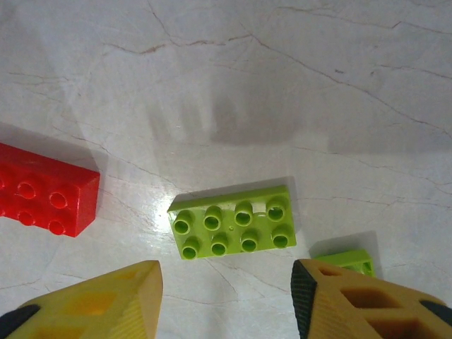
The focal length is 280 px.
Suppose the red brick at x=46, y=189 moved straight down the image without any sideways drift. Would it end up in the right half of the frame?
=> no
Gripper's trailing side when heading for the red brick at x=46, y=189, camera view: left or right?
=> right
